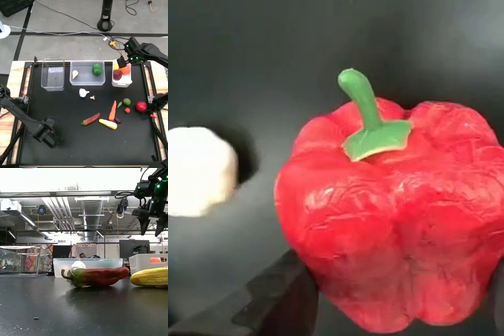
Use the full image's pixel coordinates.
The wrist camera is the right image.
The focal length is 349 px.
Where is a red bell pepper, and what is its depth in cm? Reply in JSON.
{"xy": [400, 215], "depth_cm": 8.0}
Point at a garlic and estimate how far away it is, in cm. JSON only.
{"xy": [185, 172], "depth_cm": 14.8}
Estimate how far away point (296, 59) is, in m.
0.142
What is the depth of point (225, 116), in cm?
15.3
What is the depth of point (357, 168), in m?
0.085
